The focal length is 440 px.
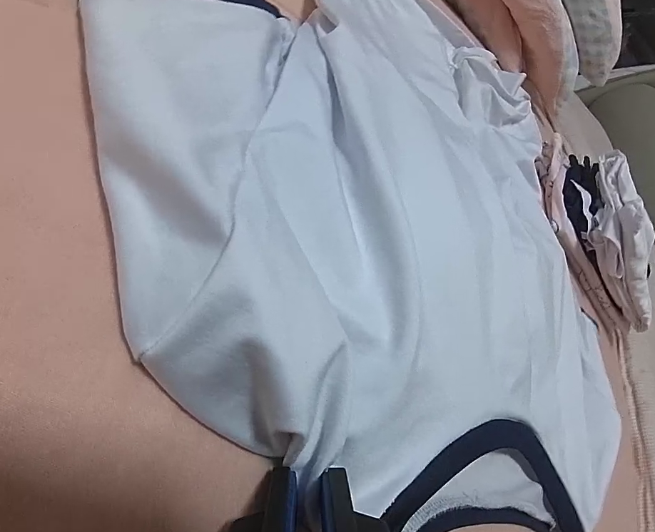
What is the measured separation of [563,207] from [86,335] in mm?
499

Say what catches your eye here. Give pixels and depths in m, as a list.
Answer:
- pale blue shirt [369,249]: 0.162 m

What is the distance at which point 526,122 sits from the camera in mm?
444

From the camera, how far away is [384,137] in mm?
188

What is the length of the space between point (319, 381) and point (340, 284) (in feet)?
0.128

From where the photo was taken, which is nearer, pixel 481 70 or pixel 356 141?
pixel 356 141

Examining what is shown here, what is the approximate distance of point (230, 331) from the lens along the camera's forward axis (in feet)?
0.359

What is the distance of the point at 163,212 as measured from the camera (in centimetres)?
11.6

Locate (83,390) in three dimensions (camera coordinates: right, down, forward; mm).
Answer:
(-60, 28, 94)

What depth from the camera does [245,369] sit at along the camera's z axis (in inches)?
4.38

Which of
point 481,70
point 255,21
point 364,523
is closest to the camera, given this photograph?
point 364,523

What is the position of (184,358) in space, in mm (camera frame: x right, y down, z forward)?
(-36, 23, 107)

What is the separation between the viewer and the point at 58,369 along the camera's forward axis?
0.301ft

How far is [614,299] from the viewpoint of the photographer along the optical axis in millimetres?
486

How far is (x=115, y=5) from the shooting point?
0.456 feet

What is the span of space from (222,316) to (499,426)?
141 millimetres

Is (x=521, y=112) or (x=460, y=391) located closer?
(x=460, y=391)

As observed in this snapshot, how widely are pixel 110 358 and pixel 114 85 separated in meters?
0.084
